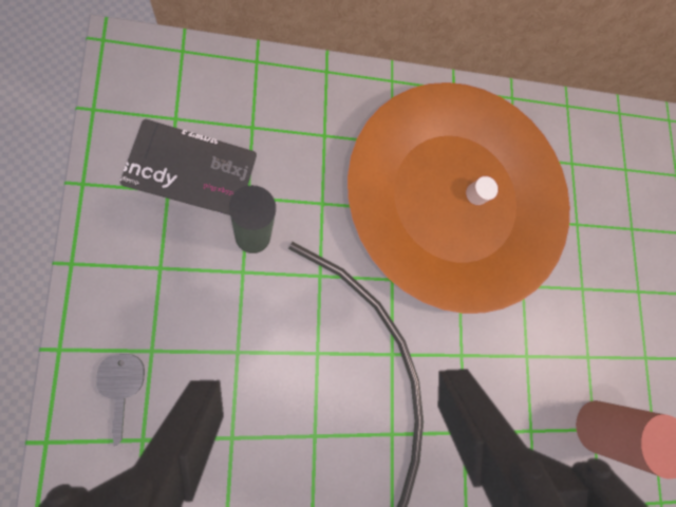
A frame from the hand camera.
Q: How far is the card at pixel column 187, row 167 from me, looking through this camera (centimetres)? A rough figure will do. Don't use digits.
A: thirty-one centimetres
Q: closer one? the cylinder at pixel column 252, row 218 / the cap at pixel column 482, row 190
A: the cylinder
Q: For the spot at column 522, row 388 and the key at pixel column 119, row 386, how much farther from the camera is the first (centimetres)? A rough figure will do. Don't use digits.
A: six centimetres
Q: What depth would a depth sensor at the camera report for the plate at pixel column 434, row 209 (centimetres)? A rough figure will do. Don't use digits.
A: thirty-four centimetres
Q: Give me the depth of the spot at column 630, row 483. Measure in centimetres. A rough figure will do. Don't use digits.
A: thirty-three centimetres
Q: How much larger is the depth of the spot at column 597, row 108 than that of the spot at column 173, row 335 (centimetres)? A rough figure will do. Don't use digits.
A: eleven centimetres
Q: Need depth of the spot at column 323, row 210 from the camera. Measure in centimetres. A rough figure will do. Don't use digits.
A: thirty-two centimetres
